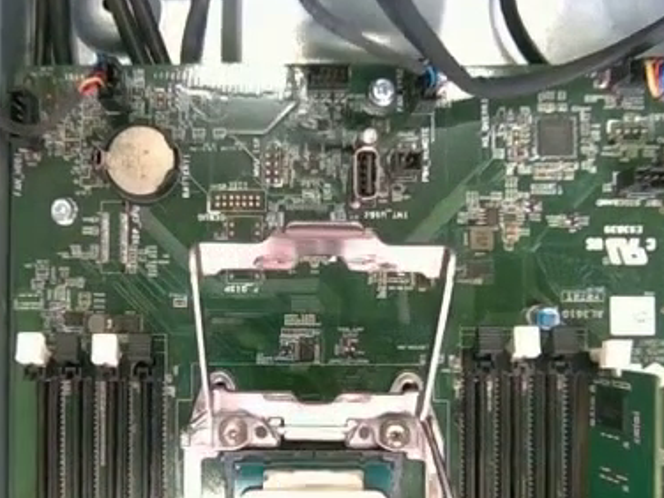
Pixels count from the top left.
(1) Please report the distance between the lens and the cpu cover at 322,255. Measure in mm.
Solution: Roughly 206 mm.
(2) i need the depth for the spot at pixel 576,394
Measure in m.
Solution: I'd say 0.203 m.
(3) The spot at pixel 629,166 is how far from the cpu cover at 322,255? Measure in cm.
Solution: Around 9.5 cm, point to point.
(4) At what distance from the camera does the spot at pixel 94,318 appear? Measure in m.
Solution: Approximately 0.200 m.
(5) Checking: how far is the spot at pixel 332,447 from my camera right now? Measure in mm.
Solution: 199 mm or so.
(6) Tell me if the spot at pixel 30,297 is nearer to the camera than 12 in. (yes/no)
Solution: Yes
